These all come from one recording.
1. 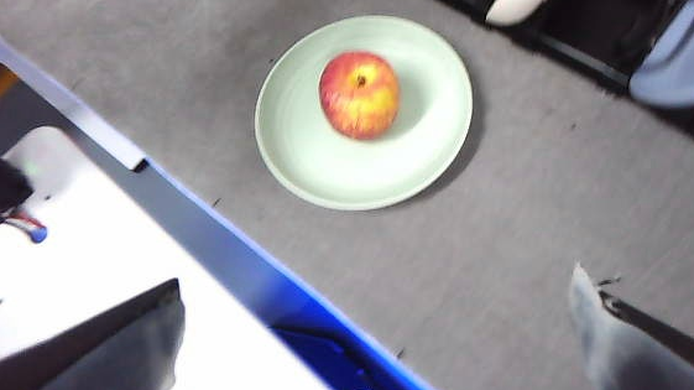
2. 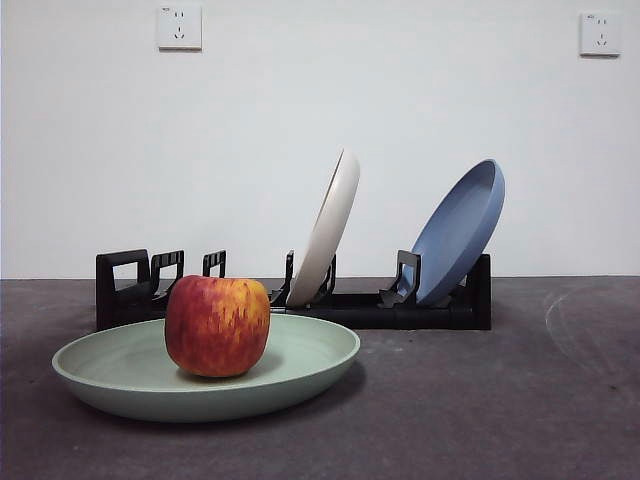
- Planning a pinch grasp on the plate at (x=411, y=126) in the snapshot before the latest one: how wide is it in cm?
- About 19.8 cm
